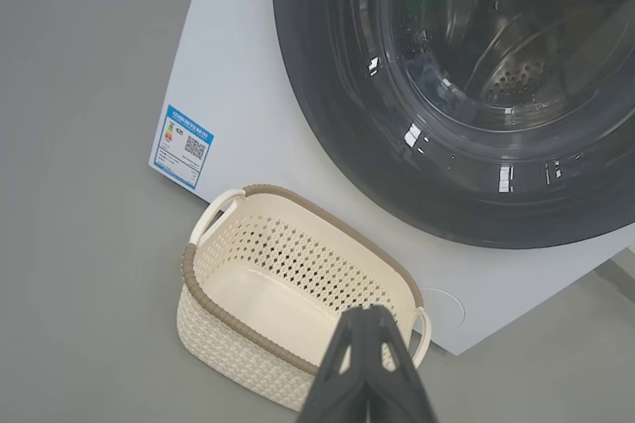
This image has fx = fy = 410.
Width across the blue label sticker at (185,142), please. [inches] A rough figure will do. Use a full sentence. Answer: A grasp on the blue label sticker at (185,142) requires a jaw opening of about 3 in.
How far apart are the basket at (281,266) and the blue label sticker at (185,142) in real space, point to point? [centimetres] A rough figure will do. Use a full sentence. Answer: The straight-line distance between the basket at (281,266) and the blue label sticker at (185,142) is 22 cm.
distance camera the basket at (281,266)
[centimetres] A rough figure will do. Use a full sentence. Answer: The estimated depth of the basket at (281,266) from the camera is 61 cm.
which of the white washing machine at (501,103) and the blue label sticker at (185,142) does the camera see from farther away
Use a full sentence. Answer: Comparing the white washing machine at (501,103) with the blue label sticker at (185,142), the object at greater depth is the blue label sticker.
